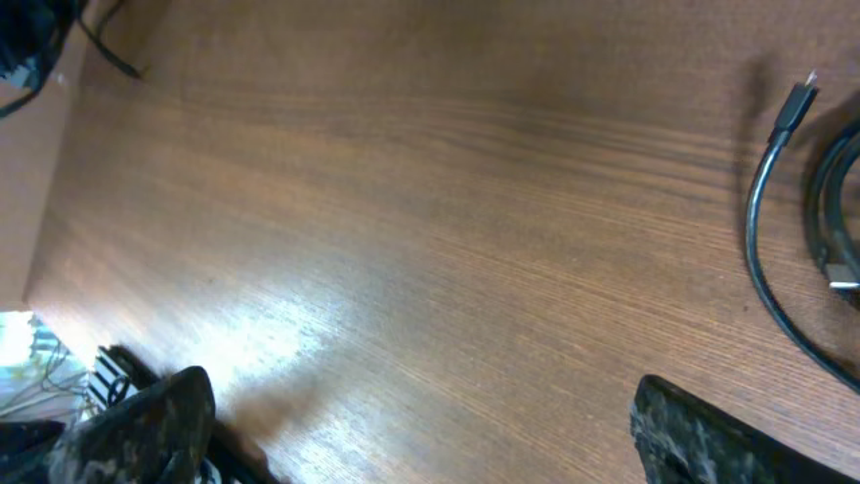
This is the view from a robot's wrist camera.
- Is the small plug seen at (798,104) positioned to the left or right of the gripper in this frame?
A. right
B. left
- A. right
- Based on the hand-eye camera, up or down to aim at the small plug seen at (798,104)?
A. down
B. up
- B. up
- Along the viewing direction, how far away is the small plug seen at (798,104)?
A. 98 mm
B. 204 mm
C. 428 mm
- B. 204 mm
